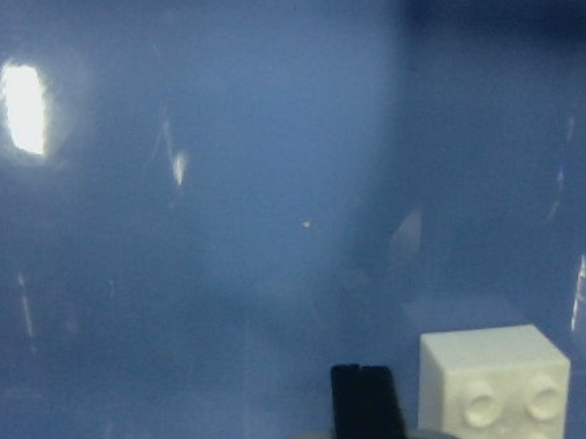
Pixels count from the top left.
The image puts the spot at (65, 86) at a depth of 138mm.
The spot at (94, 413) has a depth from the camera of 162mm.
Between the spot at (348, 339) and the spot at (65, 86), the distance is 94mm.
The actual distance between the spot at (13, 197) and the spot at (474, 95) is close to 112mm.
